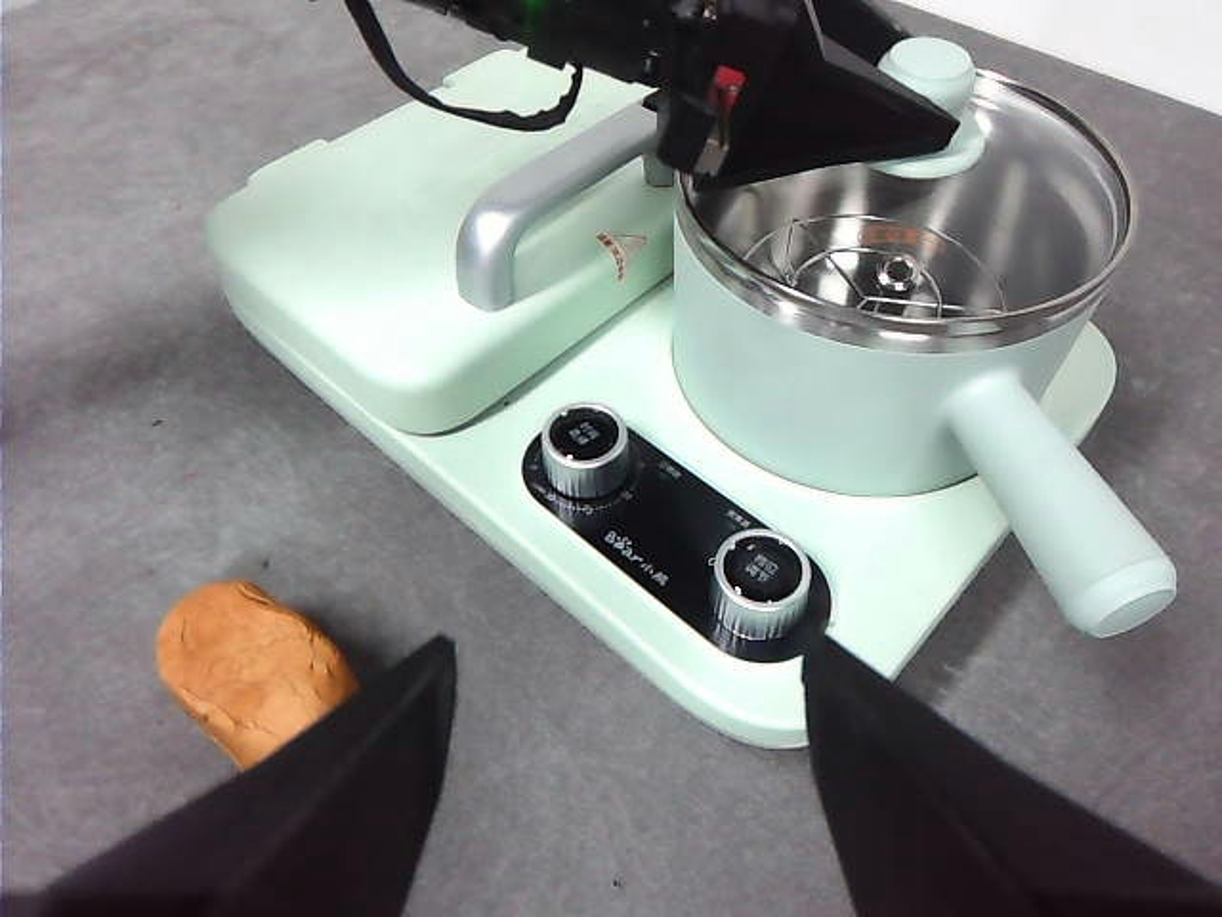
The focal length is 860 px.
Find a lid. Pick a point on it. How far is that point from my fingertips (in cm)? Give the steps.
Where the fingertips would meet: at (633, 662), depth ~ 12.3 cm
Lid: at (875, 276), depth ~ 35.4 cm
Forward = object depth - fingertip depth = 35.4 - 12.3 = 23.1 cm
Right of the fingertips ~ 10.1 cm
Down from the fingertips ~ -10.3 cm
Distance = sqrt(forward**2 + right**2 + down**2) = sqrt(23.1**2 + 10.1**2 + (-10.3)**2) = 27.2 cm
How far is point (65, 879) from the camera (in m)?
0.068
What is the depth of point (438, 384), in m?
0.333
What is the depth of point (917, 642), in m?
0.297
